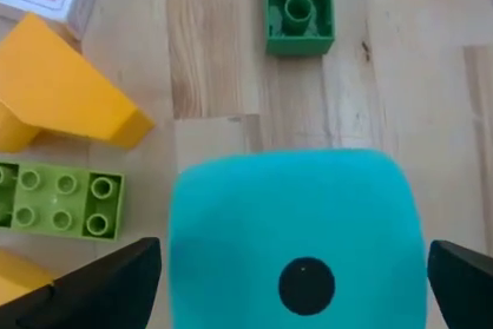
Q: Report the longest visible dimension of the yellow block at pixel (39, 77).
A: 6.3 centimeters or so.
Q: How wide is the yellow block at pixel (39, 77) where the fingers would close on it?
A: I'd estimate 3.4 centimeters.
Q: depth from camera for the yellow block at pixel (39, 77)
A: Roughly 16.2 centimeters from the viewpoint.
